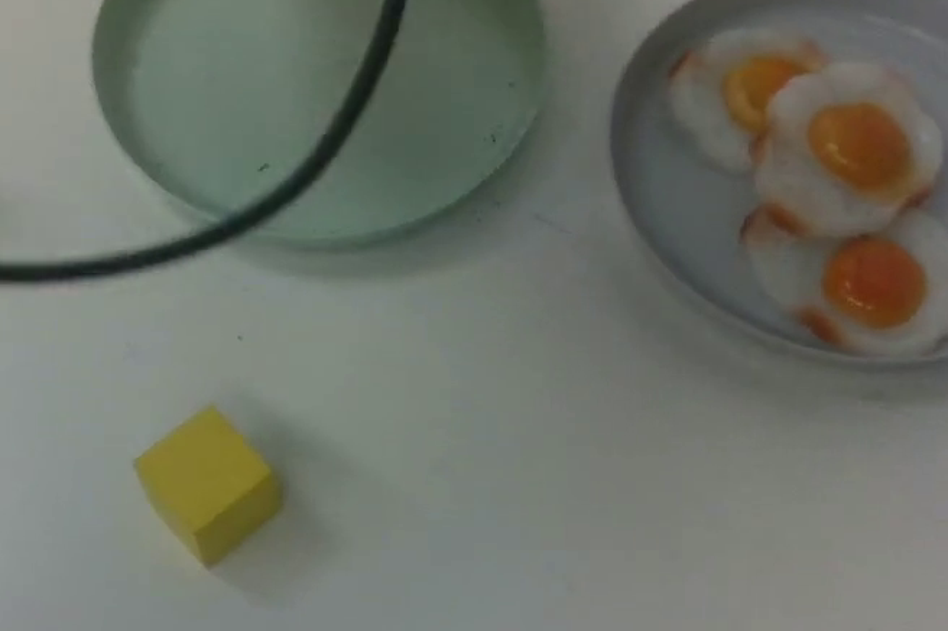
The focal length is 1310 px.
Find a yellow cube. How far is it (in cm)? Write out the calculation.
Location: (208, 480)
Edge pixels: (168, 435), (250, 533)
Size in pixels = sqrt((250 - 168)^2 + (533 - 435)^2) = 128 px
Physical size ≈ 4.6 cm
Depth = focal length * physical size / size in pixels = 1310 * 4.6 / 128 = 47.1 cm
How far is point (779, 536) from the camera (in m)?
0.476
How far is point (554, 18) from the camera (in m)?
0.578
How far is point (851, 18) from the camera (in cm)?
56.3
